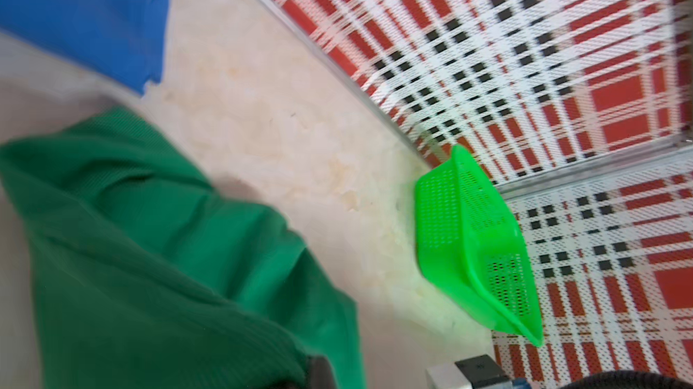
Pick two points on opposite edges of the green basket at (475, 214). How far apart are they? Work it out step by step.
Actual span ≈ 35.0 cm
Edge pixels: (423, 176), (533, 343)
Span in pixels = √((533 - 423)² + (343 - 176)²) = 200 px
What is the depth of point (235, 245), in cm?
29.6
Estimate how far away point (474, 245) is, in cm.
83.5
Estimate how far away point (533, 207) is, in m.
0.866
